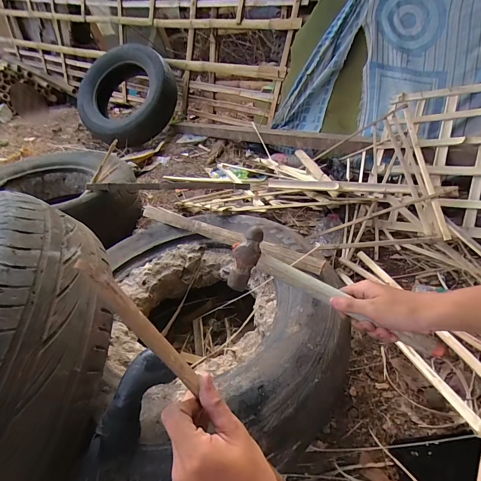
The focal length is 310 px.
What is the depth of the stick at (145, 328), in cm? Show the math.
Opposite edges: (79, 259), (198, 393)
True size ≈ 15.0 cm
Size in the image = sqrt((198 - 79)^2 + (393 - 259)^2) = 179 px
Depth = focal length * true size / size in the image = 310 * 15.0 / 179 = 26.0 cm
